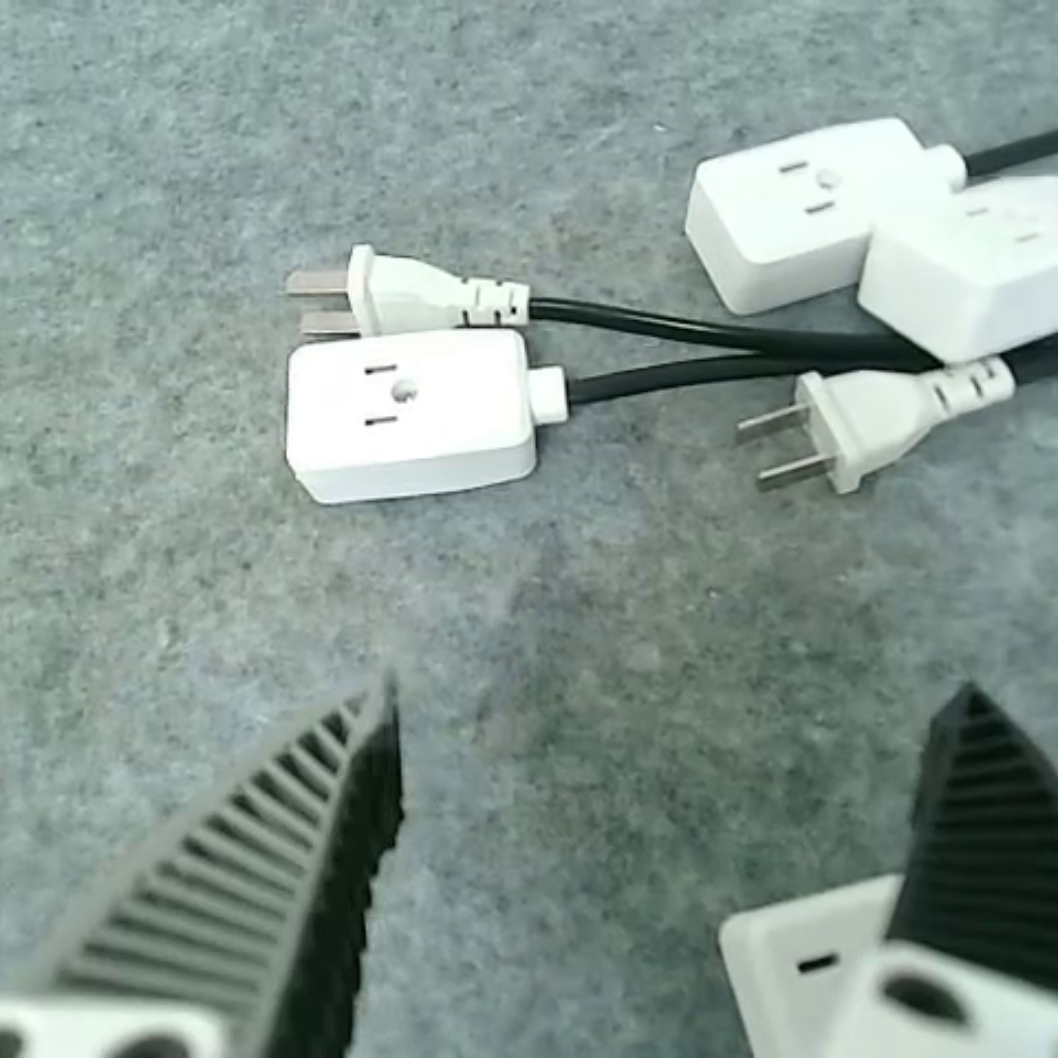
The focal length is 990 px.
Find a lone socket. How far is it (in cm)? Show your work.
Position in the image: (408, 415)
Edge pixels: (287, 426), (563, 400)
Apparent span = √((563 - 287)² + (426 - 400)²) = 277 px
Actual span ≈ 5.5 cm
Distance = focal length · actual span / apparent span = 990 · 5.5 / 277 = 19.7 cm
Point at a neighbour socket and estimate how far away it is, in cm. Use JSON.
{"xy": [1003, 261], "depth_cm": 18.1}
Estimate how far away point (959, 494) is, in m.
0.194
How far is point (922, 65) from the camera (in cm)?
23.8
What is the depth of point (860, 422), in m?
0.190
